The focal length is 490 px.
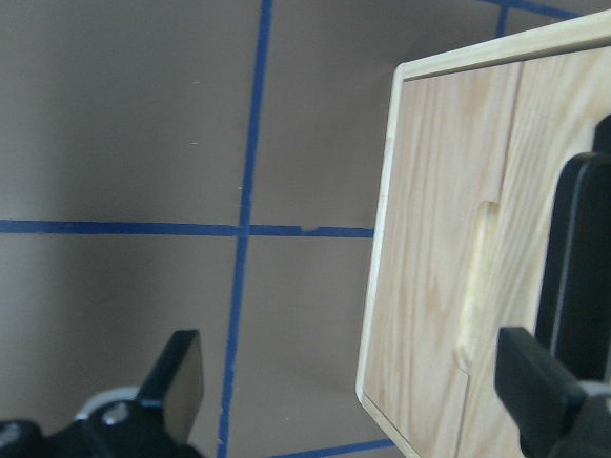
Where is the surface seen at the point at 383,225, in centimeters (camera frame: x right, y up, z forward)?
(7.4, 0.4, 46.8)

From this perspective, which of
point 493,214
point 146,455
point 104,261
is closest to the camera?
point 146,455

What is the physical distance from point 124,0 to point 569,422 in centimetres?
39.4

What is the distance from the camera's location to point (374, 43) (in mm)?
443

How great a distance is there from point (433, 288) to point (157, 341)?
240mm

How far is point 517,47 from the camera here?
31.2cm

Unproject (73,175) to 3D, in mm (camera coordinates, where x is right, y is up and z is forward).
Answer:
(-181, 41, 384)

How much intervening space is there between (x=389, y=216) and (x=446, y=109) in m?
0.117

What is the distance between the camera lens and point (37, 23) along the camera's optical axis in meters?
0.357

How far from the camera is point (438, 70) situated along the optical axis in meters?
0.393

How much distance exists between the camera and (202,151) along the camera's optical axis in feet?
1.354

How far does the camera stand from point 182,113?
1.318 ft

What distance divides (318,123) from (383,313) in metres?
0.186

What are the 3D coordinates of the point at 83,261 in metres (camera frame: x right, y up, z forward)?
(-0.179, -0.026, 0.399)

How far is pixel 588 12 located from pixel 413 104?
260 millimetres

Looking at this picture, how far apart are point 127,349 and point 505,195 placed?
0.326m

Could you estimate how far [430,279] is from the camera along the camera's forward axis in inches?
15.46

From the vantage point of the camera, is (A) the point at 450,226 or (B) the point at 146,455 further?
(A) the point at 450,226

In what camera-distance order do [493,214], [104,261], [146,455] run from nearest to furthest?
1. [146,455]
2. [493,214]
3. [104,261]

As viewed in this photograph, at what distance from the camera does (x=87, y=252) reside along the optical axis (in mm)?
399

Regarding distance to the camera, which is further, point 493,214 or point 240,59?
point 240,59

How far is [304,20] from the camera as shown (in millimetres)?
419

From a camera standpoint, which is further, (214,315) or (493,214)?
(214,315)
